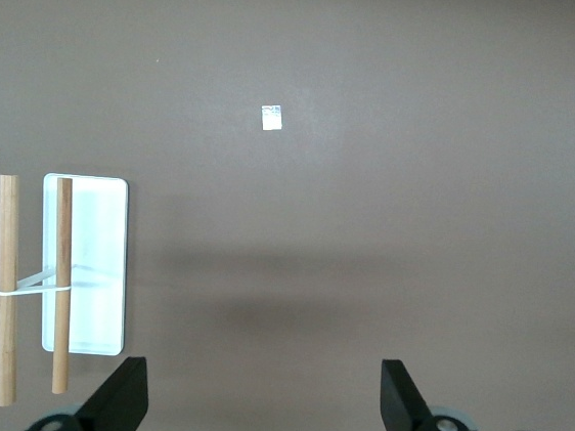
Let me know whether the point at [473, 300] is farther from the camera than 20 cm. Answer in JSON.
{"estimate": true}
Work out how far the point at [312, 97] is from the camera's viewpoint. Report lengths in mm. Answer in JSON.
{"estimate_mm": 519}
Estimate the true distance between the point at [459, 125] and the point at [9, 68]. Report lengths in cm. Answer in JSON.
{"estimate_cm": 59.1}
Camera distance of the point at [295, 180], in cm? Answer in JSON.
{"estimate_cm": 52.8}
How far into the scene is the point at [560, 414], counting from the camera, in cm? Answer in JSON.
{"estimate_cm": 56.5}
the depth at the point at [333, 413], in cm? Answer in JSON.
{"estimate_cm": 56.0}
